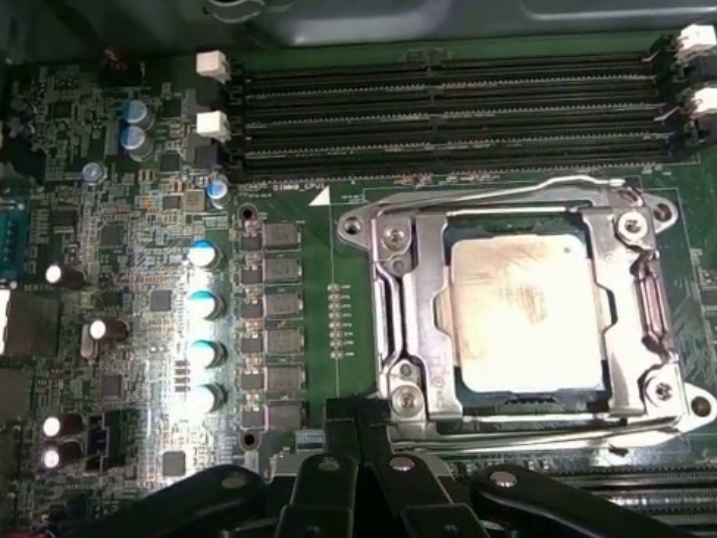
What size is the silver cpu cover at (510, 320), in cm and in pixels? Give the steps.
Real size ≈ 8.2 cm
Opposite edges: (378, 333), (666, 305)
Apparent size = √((666 − 378)² + (333 − 305)²) = 289 px
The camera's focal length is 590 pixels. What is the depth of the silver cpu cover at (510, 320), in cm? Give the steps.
Depth = focal length × real size / apparent size = 590 × 8.2 / 289 = 16.7 cm
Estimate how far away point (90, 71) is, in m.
0.198
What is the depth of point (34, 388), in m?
0.170
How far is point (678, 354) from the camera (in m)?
0.165
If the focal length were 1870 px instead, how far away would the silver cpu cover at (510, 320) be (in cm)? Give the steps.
Depth = focal length × real size / apparent size = 1870 × 8.2 / 289 = 53.1 cm
